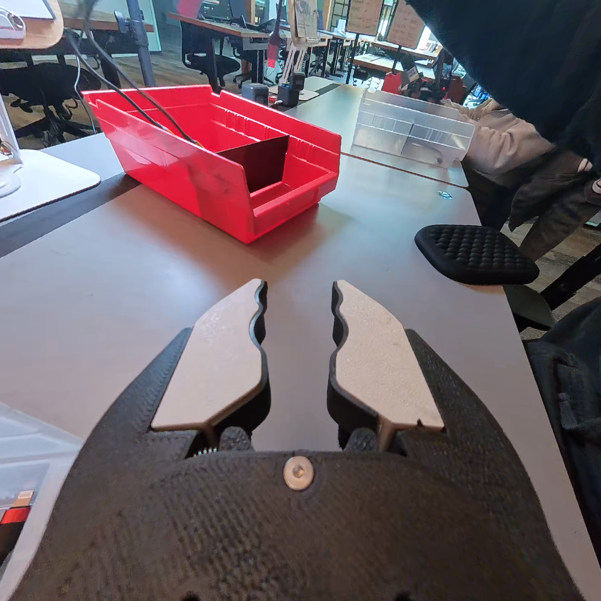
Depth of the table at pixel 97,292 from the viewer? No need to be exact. 0.25 metres
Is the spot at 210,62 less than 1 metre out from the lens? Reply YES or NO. NO
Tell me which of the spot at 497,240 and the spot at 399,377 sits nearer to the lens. the spot at 399,377
